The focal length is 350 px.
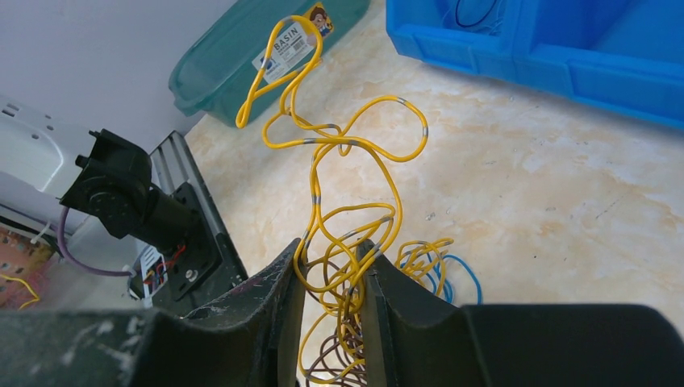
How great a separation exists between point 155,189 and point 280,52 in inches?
9.56

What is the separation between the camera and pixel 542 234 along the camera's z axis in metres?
0.232

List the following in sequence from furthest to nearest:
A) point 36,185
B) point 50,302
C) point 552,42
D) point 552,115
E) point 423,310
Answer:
point 50,302 → point 36,185 → point 552,115 → point 552,42 → point 423,310

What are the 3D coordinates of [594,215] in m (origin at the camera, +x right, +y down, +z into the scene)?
(0.162, 0.013, 0.221)

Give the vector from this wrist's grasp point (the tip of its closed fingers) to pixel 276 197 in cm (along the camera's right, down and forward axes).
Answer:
(-7.3, -1.8, 25.7)

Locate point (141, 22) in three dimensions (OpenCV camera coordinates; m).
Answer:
(-0.337, -0.291, 0.580)

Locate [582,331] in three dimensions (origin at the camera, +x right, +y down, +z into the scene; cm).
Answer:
(2.3, 1.3, 3.3)

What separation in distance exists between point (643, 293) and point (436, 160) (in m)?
0.170

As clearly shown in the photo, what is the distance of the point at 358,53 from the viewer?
47.7cm

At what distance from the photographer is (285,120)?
48.7cm

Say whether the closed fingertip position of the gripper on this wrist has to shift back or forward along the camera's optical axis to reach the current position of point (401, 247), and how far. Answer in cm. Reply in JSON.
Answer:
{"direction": "forward", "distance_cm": 12.9}

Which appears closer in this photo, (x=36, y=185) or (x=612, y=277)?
(x=612, y=277)

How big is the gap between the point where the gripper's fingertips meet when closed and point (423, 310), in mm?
79

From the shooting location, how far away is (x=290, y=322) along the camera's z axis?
0.096 metres

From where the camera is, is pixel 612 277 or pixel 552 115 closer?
pixel 612 277

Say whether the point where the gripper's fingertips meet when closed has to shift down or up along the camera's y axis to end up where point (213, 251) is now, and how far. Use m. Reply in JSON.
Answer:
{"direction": "down", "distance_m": 0.044}

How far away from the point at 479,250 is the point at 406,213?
7.0cm

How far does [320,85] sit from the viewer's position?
486 millimetres

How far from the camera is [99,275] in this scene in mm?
485

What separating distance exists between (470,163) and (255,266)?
23.3cm

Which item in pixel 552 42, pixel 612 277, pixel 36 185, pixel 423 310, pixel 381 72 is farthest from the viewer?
pixel 381 72

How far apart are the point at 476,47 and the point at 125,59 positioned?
1.920 ft

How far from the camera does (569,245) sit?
22.0 cm

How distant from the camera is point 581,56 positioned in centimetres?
22.1

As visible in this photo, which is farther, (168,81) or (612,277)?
(168,81)

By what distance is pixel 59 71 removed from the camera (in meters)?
0.558

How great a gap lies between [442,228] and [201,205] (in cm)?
34.2
